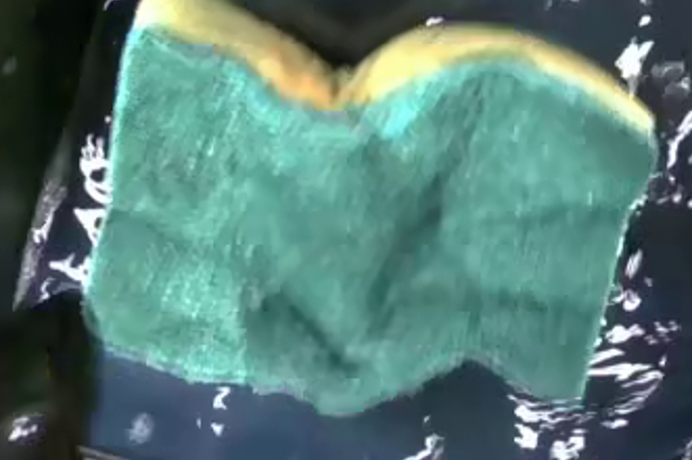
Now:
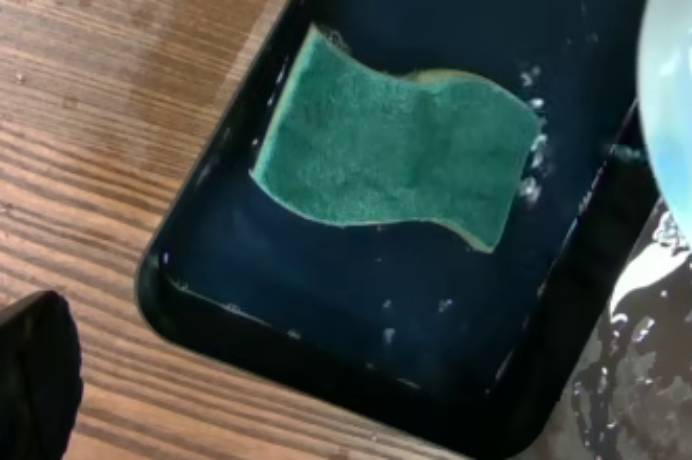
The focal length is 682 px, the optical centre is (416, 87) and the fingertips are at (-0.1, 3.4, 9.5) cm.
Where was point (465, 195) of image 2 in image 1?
[498, 305]
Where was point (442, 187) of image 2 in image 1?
[445, 304]
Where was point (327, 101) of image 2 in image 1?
[195, 154]
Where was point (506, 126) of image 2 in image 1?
[570, 159]
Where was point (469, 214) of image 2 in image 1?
[511, 342]
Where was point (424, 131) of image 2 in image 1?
[384, 208]
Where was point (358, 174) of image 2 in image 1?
[278, 296]
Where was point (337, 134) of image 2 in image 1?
[226, 216]
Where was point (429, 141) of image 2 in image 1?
[399, 225]
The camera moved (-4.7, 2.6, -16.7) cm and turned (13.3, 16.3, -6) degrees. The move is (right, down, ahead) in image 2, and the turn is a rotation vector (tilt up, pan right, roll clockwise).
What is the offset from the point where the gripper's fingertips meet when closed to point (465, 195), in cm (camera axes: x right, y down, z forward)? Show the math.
Match in image 1: (498, 305)
Lens distortion: small
With the camera's turn undone = (498, 305) rotated by (-13.3, -16.3, 6) degrees = (265, 500)
Parallax in y = 500 - 195 = 305 px
Pixels from centre = 500 - 87 = 413 px
Depth = (focal length * move down - pixels from centre * move ahead) / parallax = (682 * 2.6 - 413 * (-16.7)) / 305 = (1773.2 - (-6897.1)) / 305 = 8670.3 / 305 = 28.4 cm
Right of the camera = (x - centre x) * depth / focal length = (465 - 416) * 28.4 / 682 = 2.0 cm
Down from the camera = (y - centre y) * depth / focal length = (195 - 87) * 28.4 / 682 = 4.5 cm
From the fingertips = (right, down, depth) - fingertips = (2.0, 4.5, 28.4) - (-0.1, 3.4, 9.5) = (2.1, 1.1, 18.9) cm
Would the fingertips close on that exact spot? no
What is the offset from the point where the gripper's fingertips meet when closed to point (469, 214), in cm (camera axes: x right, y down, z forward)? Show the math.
Match in image 1: (511, 342)
Lens distortion: small
With the camera's turn undone = (511, 342) rotated by (-13.3, -16.3, 6) degrees = (274, 546)
Parallax in y = 546 - 214 = 332 px
Pixels from centre = 546 - 87 = 459 px
Depth = (focal length * move down - pixels from centre * move ahead) / parallax = (682 * 2.6 - 459 * (-16.7)) / 332 = (1773.2 - (-7665.3)) / 332 = 9438.5 / 332 = 28.4 cm
Right of the camera = (x - centre x) * depth / focal length = (469 - 416) * 28.4 / 682 = 2.2 cm
Down from the camera = (y - centre y) * depth / focal length = (214 - 87) * 28.4 / 682 = 5.3 cm
From the fingertips = (right, down, depth) - fingertips = (2.2, 5.3, 28.4) - (-0.1, 3.4, 9.5) = (2.3, 1.9, 18.9) cm
Would the fingertips close on that exact spot? no
